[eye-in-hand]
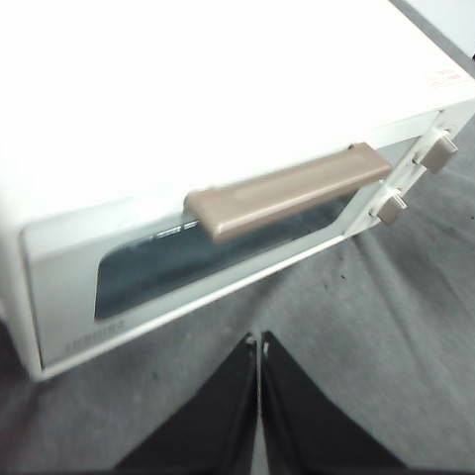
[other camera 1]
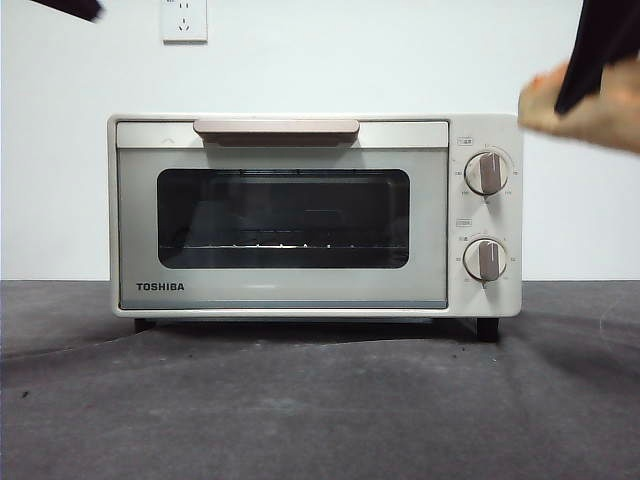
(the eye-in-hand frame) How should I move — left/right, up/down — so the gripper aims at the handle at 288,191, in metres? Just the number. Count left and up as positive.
-0.016, +0.011

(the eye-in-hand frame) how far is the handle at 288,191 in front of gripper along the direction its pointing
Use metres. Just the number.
0.120

